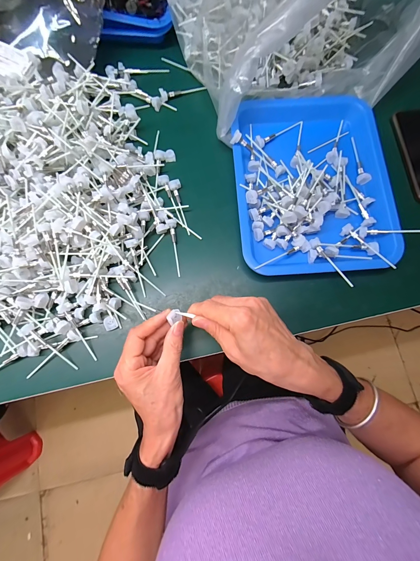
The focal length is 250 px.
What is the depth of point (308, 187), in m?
0.357
